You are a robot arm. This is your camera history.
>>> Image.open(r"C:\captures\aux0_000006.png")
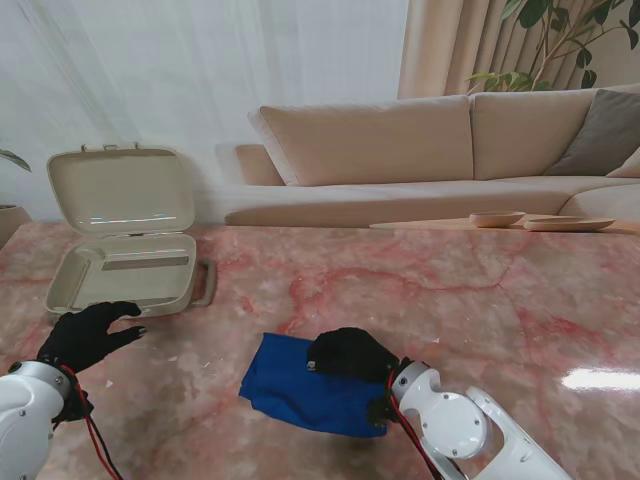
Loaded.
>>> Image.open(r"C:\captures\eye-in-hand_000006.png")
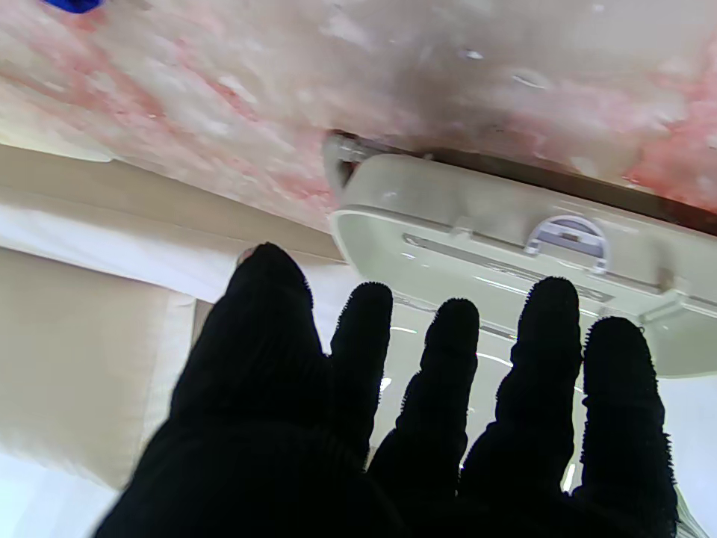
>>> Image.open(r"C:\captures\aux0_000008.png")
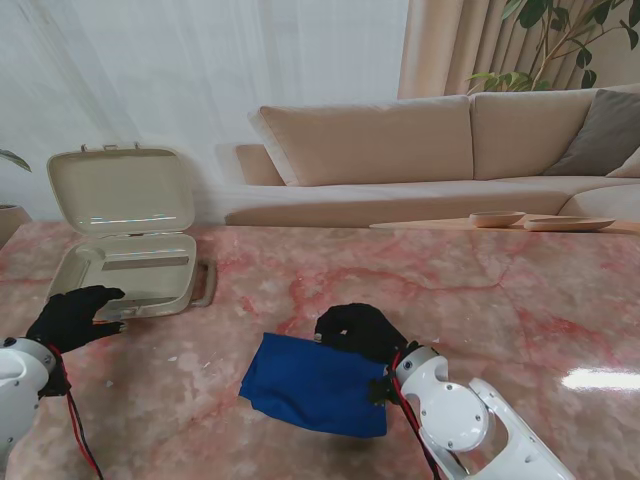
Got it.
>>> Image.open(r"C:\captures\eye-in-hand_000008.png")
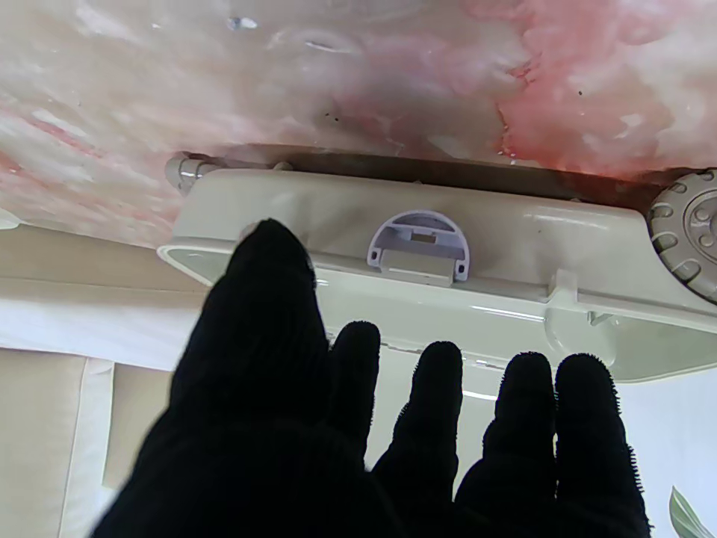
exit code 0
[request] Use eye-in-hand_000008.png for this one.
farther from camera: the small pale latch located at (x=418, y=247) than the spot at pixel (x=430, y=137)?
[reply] no
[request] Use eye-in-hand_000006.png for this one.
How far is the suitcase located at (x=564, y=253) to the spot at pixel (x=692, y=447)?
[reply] About 46.7 cm apart.
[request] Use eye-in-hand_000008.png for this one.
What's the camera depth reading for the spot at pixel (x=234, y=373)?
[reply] Roughly 6.2 cm from the viewpoint.
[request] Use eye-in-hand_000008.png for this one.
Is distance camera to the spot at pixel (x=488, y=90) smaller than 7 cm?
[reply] no
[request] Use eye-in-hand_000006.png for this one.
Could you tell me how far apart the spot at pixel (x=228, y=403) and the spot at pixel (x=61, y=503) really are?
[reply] About 56.2 cm apart.
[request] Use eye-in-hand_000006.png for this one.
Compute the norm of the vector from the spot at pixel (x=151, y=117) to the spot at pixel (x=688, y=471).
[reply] Best guess: 70.0 cm.
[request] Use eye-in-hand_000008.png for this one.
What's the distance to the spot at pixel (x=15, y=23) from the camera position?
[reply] Looks like 18.0 cm.
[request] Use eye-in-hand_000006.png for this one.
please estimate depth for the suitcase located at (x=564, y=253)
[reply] That's 19.7 cm.
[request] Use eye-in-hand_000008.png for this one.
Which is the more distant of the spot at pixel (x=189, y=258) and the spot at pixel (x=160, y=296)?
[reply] It's the spot at pixel (x=160, y=296).
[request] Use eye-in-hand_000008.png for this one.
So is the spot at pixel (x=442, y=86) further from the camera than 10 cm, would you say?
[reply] yes
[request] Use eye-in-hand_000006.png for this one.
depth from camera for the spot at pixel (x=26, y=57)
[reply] The camera is 35.7 cm from the spot at pixel (x=26, y=57).
